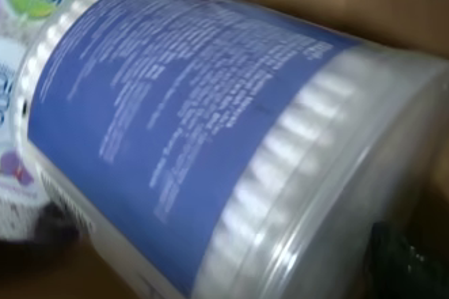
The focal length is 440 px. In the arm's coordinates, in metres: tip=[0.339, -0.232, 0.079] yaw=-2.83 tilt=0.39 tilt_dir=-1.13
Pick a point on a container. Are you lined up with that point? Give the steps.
Container: at (231, 129)
Where the gripper would land: (167, 244)
Offset right in the picture ≈ 0.012 m
Offset up in the picture ≈ 0.027 m
Picture right, in the arm's axes = (cos(yaw), sin(yaw)) = (cos(-2.83), sin(-2.83)) = (-0.952, -0.307)
Picture up, in the arm's axes = (-sin(yaw), cos(yaw)) = (0.307, -0.952)
Move = offset right · picture right + offset up · picture up = 0.012 · (-0.952, -0.307) + 0.027 · (0.307, -0.952) = (-0.003, -0.029) m
Goal = tip + move = (0.339, -0.232) + (-0.003, -0.029) = (0.336, -0.261) m
Length of the move = √((-0.003)² + (-0.029)²) = 0.029 m
Lined up (within 0.02 m)? 0.029 ≥ 0.02, so no
